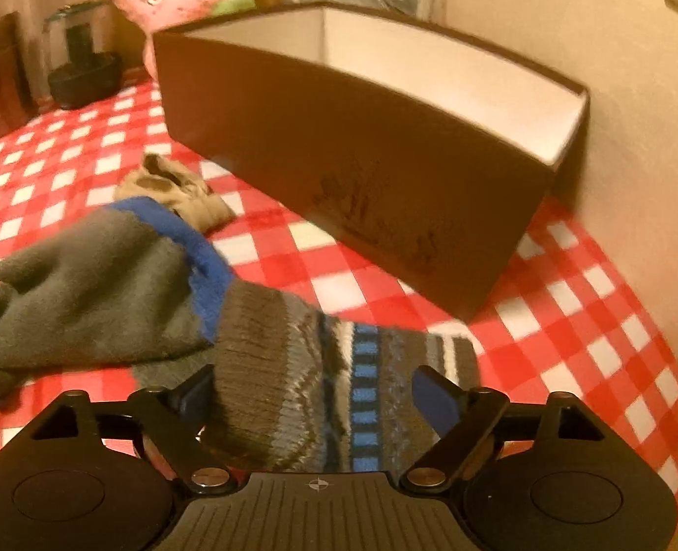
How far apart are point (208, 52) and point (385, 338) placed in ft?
0.747

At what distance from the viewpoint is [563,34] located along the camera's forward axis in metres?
0.258

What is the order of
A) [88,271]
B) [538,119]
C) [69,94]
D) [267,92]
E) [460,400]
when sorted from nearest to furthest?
[460,400], [88,271], [267,92], [538,119], [69,94]

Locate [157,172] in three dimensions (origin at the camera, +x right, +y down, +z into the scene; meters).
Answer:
(-0.141, -0.081, 0.255)

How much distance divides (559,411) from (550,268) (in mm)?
217

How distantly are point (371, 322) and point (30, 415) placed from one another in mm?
211

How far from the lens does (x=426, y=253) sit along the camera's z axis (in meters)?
0.204

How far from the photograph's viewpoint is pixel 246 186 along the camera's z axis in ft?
0.934

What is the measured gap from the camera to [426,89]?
377 mm

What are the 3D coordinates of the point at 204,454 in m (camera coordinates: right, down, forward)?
(-0.026, 0.035, 0.062)

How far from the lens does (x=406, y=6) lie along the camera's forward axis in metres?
0.397

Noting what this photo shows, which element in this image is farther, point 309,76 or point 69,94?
point 69,94

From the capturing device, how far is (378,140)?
17.9 centimetres

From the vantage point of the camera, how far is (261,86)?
0.207 meters

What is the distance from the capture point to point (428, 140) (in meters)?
0.160

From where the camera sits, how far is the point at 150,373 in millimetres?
172

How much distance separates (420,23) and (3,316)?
1.489 feet

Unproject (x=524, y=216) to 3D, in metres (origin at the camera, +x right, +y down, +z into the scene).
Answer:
(0.083, -0.027, 0.148)

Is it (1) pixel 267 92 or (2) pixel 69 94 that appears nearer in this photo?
(1) pixel 267 92

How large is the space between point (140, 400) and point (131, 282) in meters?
0.116

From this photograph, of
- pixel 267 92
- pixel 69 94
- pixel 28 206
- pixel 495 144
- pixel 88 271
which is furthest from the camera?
pixel 69 94

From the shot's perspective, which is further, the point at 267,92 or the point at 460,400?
the point at 267,92

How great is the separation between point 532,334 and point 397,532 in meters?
0.206
